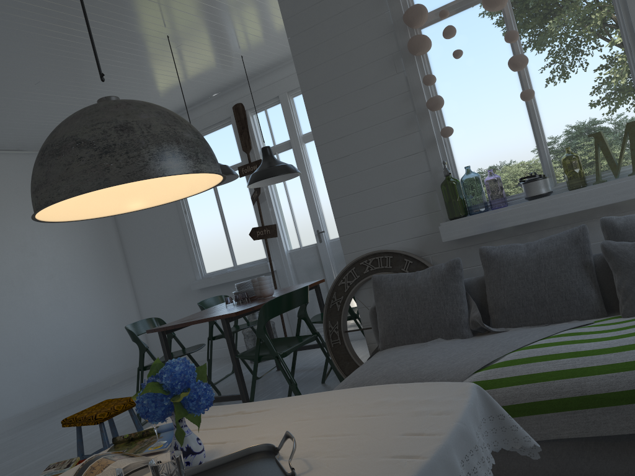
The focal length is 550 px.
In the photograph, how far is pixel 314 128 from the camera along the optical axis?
172 inches

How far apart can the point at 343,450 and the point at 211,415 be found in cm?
93

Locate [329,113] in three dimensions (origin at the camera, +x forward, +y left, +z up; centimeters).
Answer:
(428, -9, 105)

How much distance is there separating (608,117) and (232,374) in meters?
5.00

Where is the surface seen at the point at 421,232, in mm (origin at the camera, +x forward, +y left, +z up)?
(4047, -769, 112)

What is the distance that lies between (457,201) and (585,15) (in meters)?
3.51

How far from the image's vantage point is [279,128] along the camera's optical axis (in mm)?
7343

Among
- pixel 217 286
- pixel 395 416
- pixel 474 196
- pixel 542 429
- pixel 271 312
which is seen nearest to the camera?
pixel 395 416

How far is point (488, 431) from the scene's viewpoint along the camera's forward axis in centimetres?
186

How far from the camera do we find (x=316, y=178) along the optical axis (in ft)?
23.5

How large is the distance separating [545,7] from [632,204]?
136 centimetres

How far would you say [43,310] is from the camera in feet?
25.3

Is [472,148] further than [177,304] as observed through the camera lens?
No

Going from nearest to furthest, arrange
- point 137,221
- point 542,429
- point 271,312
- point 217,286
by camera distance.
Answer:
point 542,429 → point 271,312 → point 217,286 → point 137,221

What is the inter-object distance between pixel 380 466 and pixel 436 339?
1.99 meters

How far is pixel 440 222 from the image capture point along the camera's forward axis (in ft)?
13.0

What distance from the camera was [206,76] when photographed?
6874 millimetres

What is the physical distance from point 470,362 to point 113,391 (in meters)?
6.39

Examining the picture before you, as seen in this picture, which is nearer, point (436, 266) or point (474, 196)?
point (436, 266)

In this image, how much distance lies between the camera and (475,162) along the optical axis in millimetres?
3853

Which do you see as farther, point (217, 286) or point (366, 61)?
point (217, 286)

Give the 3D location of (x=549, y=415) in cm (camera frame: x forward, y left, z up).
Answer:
(235, -99, -72)

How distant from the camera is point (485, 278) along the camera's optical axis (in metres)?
3.38
